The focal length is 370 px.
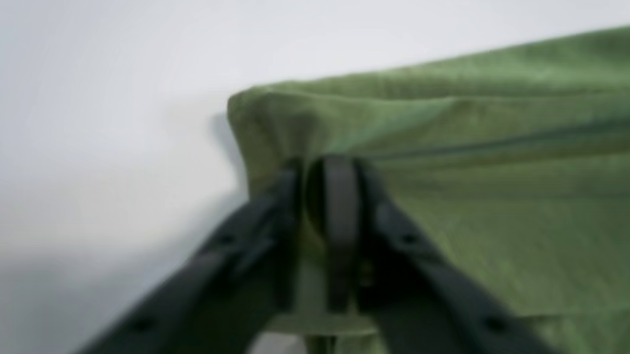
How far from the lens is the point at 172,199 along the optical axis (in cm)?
16.0

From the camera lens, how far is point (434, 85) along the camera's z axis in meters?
0.134

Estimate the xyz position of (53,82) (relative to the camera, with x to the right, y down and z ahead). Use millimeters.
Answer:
(-119, -43, 173)

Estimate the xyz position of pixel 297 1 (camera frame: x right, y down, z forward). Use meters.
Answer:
(-0.007, -0.071, 0.155)

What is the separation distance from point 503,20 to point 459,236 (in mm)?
79

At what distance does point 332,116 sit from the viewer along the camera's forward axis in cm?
13.0

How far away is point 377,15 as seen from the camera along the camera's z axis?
14.5cm

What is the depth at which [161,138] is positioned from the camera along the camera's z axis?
6.42 inches

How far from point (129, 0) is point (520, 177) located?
7.11 inches

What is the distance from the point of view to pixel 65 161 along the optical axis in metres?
0.169

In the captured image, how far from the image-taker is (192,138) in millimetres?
161

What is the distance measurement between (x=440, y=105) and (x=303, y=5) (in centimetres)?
6.9

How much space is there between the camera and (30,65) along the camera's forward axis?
175 mm

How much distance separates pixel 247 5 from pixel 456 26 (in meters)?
0.085
